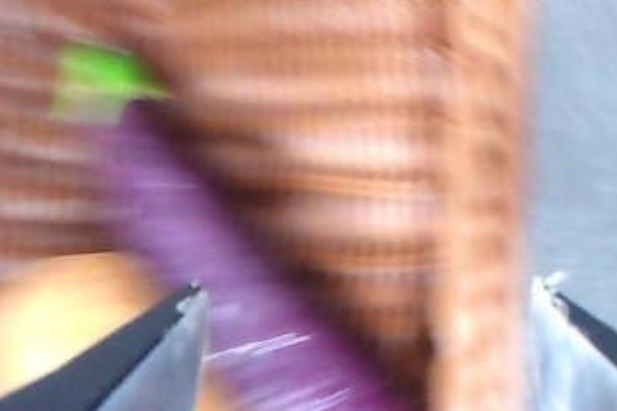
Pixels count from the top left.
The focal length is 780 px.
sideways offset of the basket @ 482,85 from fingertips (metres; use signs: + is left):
-0.023
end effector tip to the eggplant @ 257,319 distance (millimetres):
88
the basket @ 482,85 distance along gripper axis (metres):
0.057
